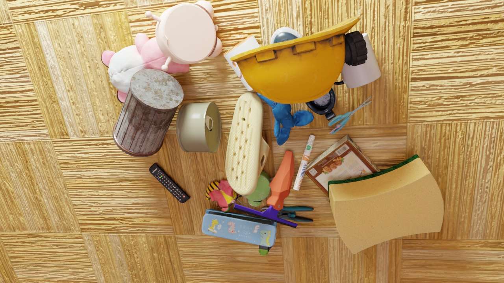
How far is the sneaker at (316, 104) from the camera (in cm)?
83.1
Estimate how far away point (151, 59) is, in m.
0.854
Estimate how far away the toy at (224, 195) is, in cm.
101.4
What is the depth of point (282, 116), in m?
0.840
